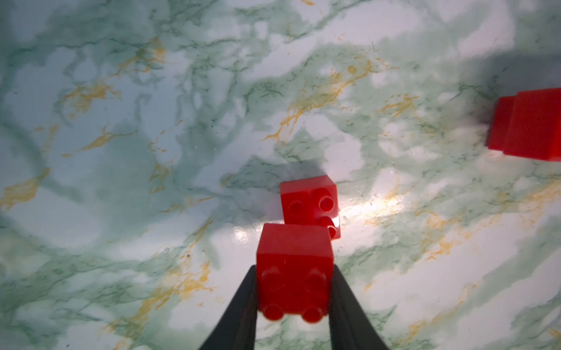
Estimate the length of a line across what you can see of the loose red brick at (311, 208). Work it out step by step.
True size: about 3.2 cm
Opposite edges: (282, 211), (338, 206)
Size in the image = sqrt((338 - 282)^2 + (211 - 206)^2) = 56 px
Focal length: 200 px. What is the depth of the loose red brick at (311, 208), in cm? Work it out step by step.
Distance from the camera = focal length * true size / size in the image = 200 * 3.2 / 56 = 11.4 cm
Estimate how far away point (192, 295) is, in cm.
13.6
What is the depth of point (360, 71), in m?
0.117
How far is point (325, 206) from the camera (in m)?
0.111
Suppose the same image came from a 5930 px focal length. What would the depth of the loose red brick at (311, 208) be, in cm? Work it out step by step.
Distance from the camera = focal length * true size / size in the image = 5930 * 3.2 / 56 = 338.9 cm
